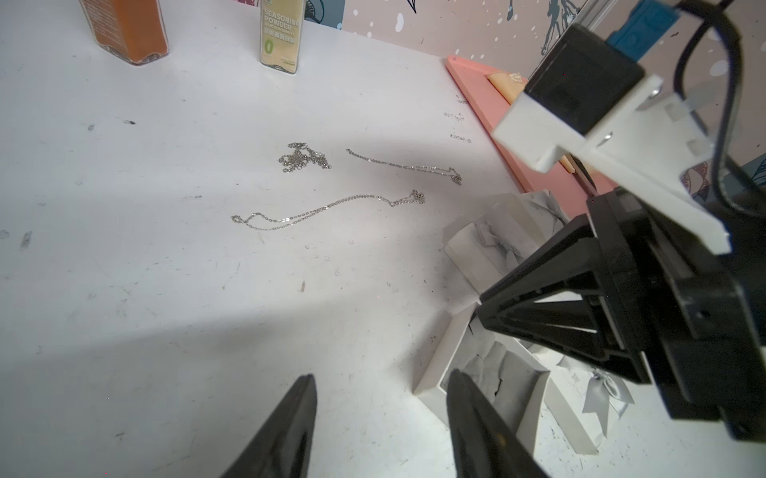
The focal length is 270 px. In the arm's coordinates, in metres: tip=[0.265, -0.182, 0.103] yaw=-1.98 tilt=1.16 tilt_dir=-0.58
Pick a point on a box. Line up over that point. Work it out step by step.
Box: pixel (439, 355)
Spot straight below the gripper: (325, 415)
Error right in the image ~ 0.078 m
Error up in the image ~ 0.036 m
Image right, in the arm's axes = (cos(yaw), sin(yaw)) = (cos(-1.98), sin(-1.98)) = (-0.398, -0.917)
Image up, in the arm's axes = (-sin(yaw), cos(yaw)) = (0.917, -0.398)
Move = error right * image right + error up * image up = 0.078 * (-0.398, -0.917) + 0.036 * (0.917, -0.398) = (0.002, -0.086) m
New position = tip + move = (0.265, -0.182) + (0.002, -0.086) = (0.267, -0.268) m
Distance to move = sqrt(0.002**2 + (-0.086)**2) = 0.086 m
Already lined up (within 0.02 m)? 0.086 >= 0.02, so no
